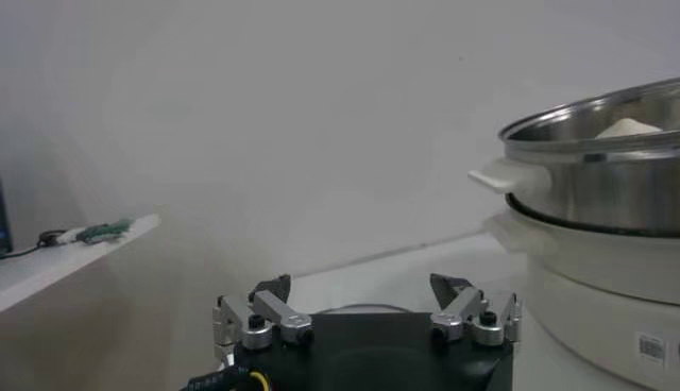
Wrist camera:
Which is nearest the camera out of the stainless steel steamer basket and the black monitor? The stainless steel steamer basket is the nearer one.
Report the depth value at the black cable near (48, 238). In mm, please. It's about 582 millimetres away.
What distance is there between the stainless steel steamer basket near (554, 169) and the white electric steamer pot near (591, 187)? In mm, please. ~30 millimetres
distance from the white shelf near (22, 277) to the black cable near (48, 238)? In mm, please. 237 millimetres
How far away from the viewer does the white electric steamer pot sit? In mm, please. Depth: 263 millimetres.
